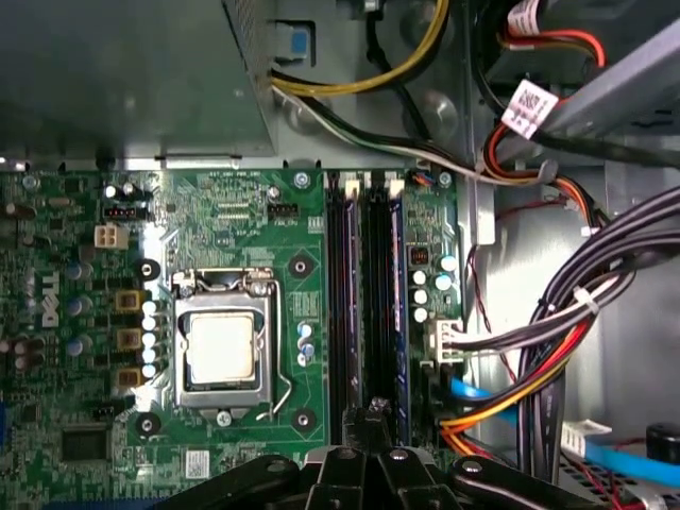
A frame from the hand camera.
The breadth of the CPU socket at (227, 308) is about 5.0 cm.
